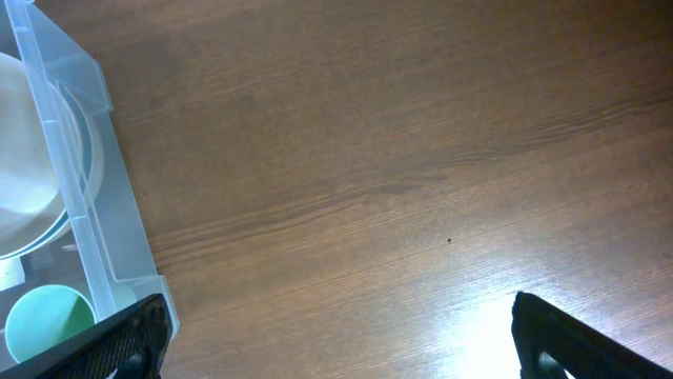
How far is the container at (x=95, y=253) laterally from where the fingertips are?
0.190 m left

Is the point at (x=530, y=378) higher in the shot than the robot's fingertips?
no

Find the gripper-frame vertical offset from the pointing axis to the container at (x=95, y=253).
0.087 m down

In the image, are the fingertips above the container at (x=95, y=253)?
no

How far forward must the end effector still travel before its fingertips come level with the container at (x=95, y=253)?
0.150 m

